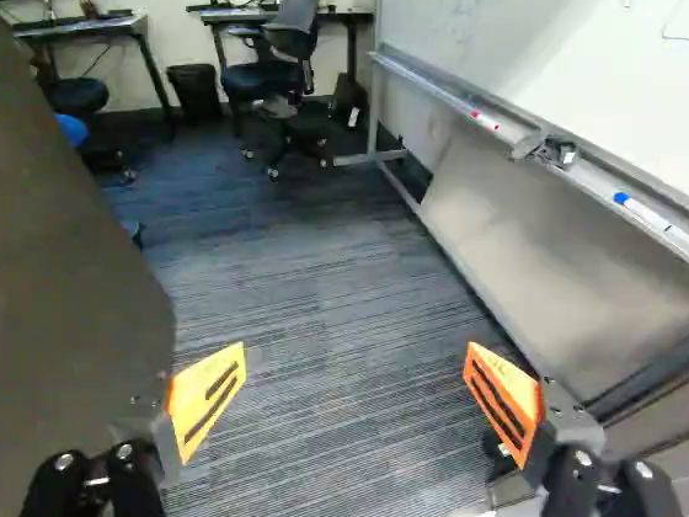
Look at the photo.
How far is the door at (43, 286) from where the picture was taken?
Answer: approximately 54 centimeters
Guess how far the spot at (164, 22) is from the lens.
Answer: approximately 239 centimeters
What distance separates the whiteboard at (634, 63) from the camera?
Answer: approximately 58 centimeters
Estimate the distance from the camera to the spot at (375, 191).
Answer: approximately 191 centimeters
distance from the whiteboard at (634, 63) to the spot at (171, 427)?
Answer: approximately 91 centimeters
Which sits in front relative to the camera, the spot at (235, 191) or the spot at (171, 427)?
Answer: the spot at (171, 427)
